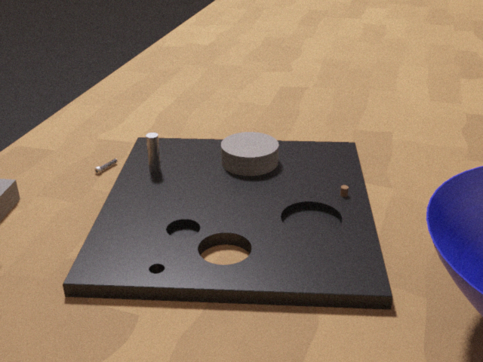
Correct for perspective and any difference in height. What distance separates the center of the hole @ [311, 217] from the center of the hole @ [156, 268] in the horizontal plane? About 12.2 centimetres.
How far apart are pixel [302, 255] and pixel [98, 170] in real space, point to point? About 21.2 centimetres.
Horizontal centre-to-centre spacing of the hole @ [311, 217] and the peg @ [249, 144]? About 9.9 centimetres.
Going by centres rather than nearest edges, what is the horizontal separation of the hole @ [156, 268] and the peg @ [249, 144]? About 16.0 centimetres.
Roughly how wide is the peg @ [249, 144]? About 4.9 centimetres.
